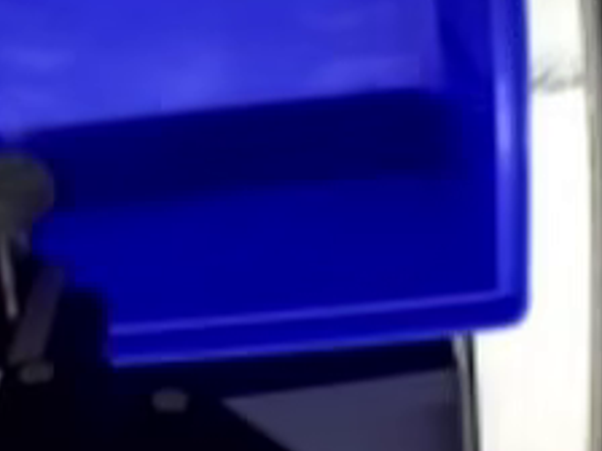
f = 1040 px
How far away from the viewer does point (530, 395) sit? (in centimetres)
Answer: Approximately 35.2 cm.
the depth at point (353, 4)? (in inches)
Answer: It's roughly 11.1 in from the lens.
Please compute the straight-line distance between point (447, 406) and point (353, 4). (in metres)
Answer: ~0.142 m
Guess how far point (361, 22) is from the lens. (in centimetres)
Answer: The depth is 28.6 cm.
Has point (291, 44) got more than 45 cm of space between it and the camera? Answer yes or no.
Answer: No
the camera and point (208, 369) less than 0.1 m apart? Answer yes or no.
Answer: No
